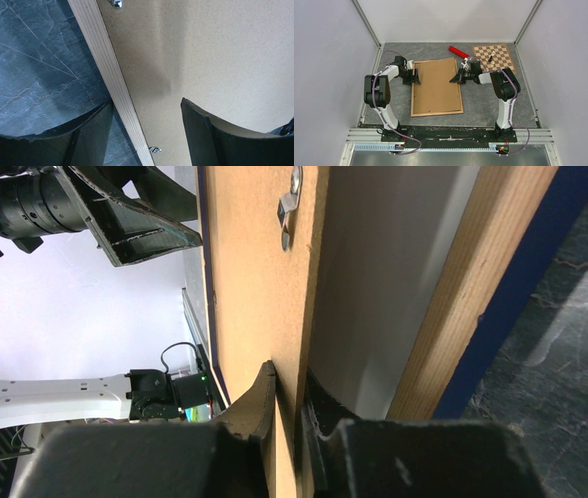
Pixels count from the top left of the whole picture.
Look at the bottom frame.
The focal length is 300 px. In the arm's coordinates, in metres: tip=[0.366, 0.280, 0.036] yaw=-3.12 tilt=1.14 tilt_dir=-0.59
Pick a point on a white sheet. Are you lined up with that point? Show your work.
White sheet: at (361, 290)
Where the gripper would land if lowered vertically: (339, 355)
Gap right in the image ≈ 0.015 m
Gap up in the image ≈ 0.039 m
Image right, in the arm's axes = (cos(yaw), sin(yaw)) = (cos(-3.12), sin(-3.12)) = (-1.000, -0.022)
Image up, in the arm's axes = (-sin(yaw), cos(yaw)) = (0.022, -1.000)
Move = gap right · image right + gap up · image up = 0.015 · (-1.000, -0.022) + 0.039 · (0.022, -1.000) = (-0.014, -0.039) m
Target = tip + move = (0.366, 0.280) + (-0.014, -0.039) = (0.352, 0.241) m
Distance to move = √((-0.014)² + (-0.039)²) = 0.041 m
Lined up (within 0.02 m)? 0.041 ≥ 0.02, so no
